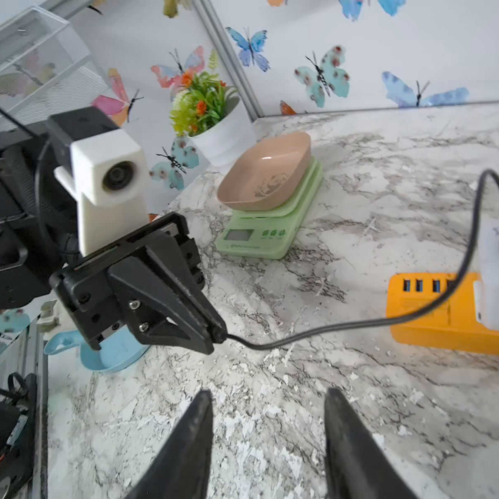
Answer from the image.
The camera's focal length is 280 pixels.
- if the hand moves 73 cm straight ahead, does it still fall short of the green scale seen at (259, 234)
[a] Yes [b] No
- [b]
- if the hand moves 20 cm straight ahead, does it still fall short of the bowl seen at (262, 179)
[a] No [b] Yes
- [b]
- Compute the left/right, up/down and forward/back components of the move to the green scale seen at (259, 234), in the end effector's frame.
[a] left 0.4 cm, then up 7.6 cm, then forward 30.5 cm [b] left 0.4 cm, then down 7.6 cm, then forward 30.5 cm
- [b]
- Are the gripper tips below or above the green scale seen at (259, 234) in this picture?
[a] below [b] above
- [a]
